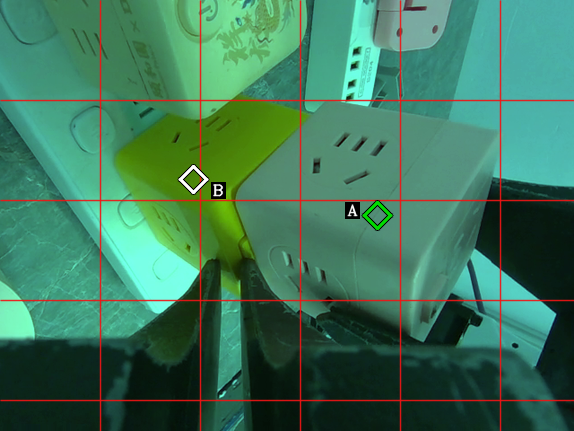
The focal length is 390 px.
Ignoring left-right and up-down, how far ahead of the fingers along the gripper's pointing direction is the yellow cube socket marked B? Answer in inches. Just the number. 0.6
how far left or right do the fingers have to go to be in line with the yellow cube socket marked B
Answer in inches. left 0.5
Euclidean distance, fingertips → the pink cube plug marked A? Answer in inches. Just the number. 2.5
